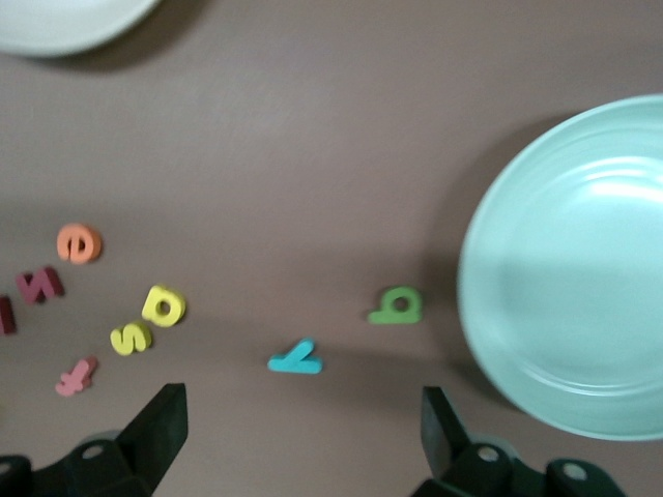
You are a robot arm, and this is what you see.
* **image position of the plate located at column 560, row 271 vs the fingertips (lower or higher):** Higher.
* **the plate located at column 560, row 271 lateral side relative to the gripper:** Right.
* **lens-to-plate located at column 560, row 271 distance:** 24.8 cm.
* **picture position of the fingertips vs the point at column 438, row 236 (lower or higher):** Lower.
